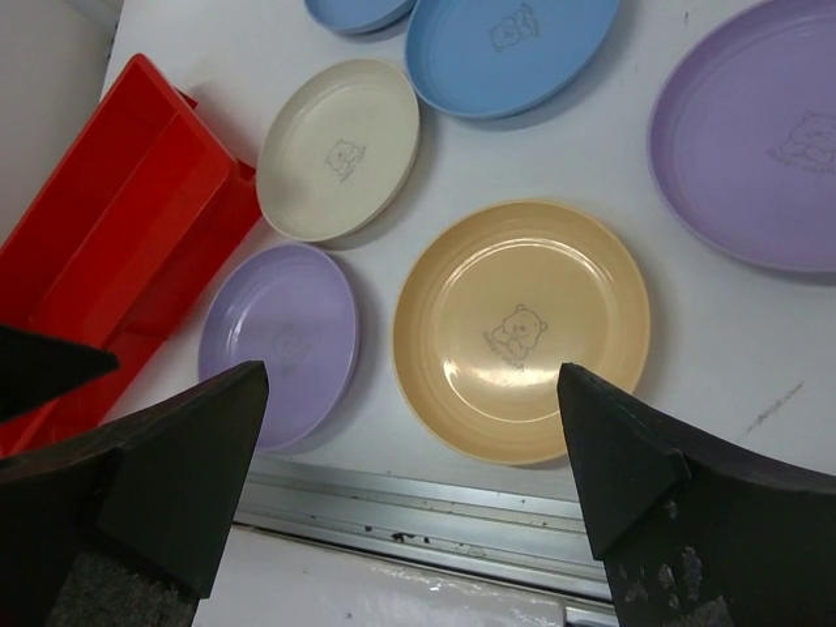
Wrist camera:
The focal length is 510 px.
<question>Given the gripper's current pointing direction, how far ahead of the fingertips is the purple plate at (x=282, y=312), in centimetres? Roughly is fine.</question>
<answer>25</answer>
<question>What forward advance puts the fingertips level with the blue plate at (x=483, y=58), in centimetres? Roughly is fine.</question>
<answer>40</answer>
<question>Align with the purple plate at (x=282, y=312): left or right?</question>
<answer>left</answer>
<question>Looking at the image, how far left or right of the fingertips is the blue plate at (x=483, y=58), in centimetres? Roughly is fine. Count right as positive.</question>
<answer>+5</answer>
